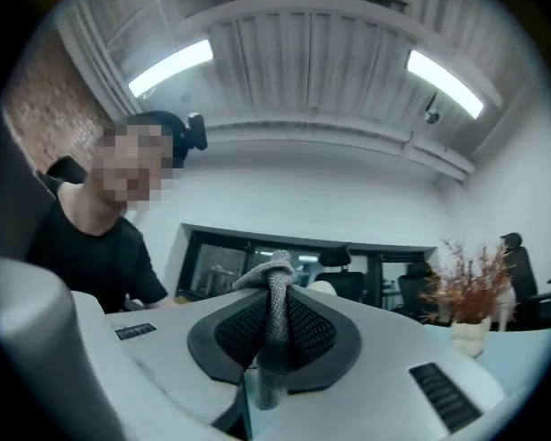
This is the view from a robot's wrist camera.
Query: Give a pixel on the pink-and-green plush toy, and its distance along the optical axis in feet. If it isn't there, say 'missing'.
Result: missing
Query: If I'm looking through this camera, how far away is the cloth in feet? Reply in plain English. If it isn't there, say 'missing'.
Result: It's roughly 0.3 ft from the lens.
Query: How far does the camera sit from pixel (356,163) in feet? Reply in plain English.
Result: Maybe 6.9 ft.
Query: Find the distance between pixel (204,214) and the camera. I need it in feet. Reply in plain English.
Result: Pixel (204,214) sits about 6.3 ft away.
